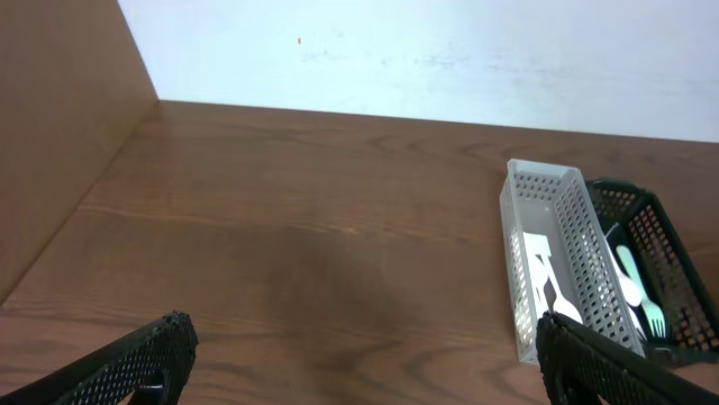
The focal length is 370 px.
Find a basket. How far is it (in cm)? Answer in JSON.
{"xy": [627, 206], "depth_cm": 64.0}
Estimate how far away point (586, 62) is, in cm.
73.2
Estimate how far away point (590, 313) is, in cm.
52.9
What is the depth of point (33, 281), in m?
0.553
